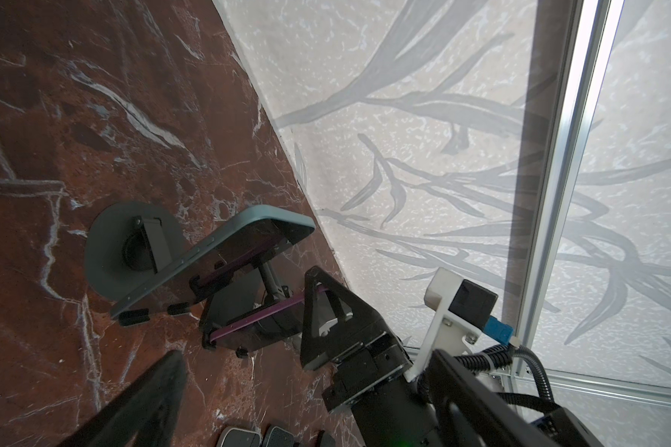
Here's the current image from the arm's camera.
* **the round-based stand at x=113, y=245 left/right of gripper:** left
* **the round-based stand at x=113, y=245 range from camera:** 21 centimetres
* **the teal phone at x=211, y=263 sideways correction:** left 6 centimetres
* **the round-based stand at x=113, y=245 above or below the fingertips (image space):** above
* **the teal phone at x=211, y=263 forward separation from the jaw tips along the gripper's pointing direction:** 7 centimetres
